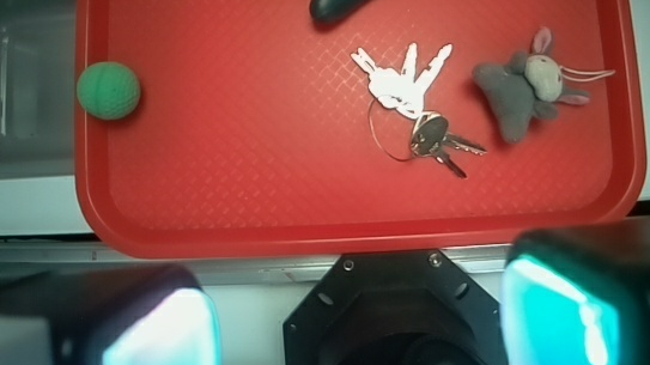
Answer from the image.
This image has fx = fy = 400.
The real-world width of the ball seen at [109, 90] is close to 1.5 inches.
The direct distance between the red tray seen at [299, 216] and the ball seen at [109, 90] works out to 6.0 inches.
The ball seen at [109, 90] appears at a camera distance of 9.9 inches.
